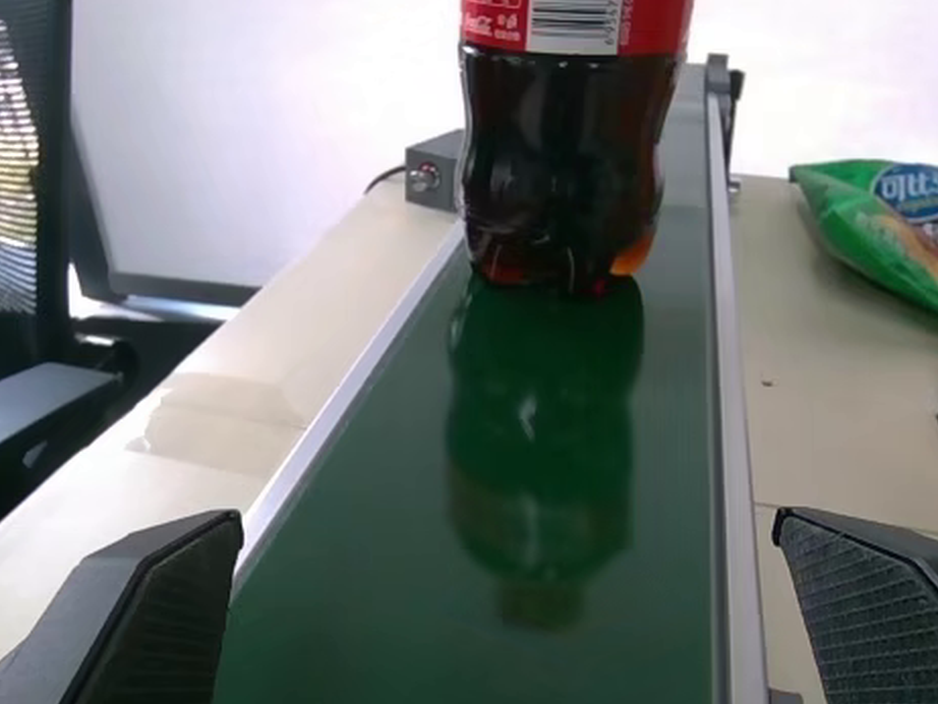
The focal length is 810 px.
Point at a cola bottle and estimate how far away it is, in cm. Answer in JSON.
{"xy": [570, 45], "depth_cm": 19.0}
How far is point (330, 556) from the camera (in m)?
0.139
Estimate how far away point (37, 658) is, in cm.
6.4
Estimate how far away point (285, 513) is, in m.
0.149
